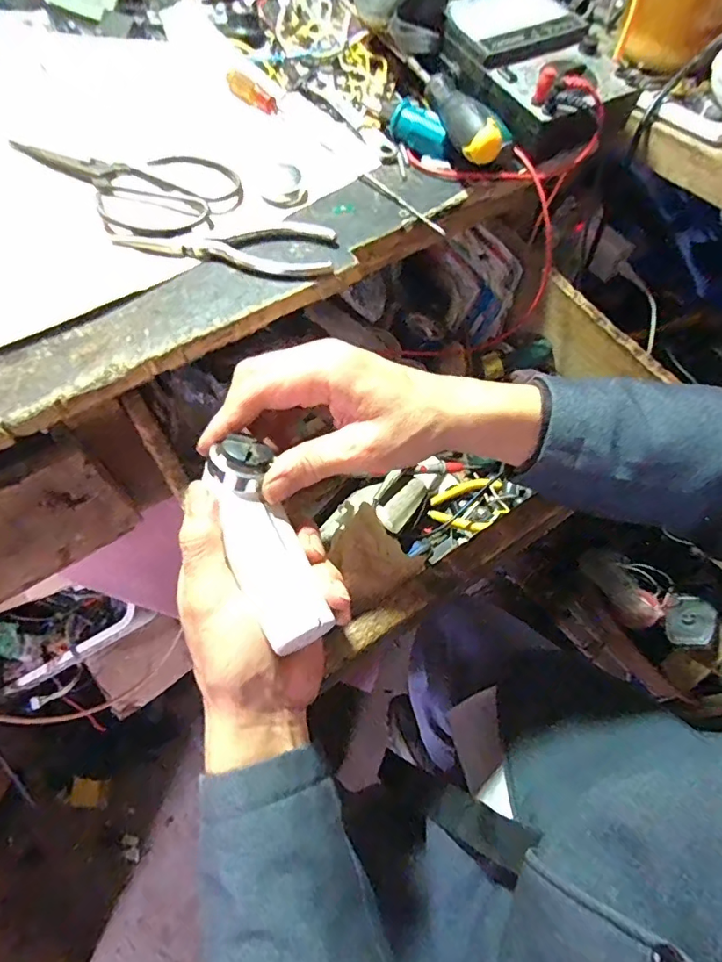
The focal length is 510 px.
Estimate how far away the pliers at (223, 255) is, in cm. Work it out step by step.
Edges: (113, 245), (338, 245)
Actual size parallel to the image plane ~ 15.8 cm
Apparent size = 338 - 113 = 225 px
Distance = focal length * actual size / apparent size = 510 * 15.8 / 225 = 35.8 cm
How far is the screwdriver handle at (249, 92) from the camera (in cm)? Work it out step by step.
Edges: (227, 73), (277, 113)
Actual size parallel to the image plane ~ 5.4 cm
Apparent size = sqrt((277 - 227)**2 + (113 - 73)**2) = 64 px
Distance = focal length * actual size / apparent size = 510 * 5.4 / 64 = 43.0 cm
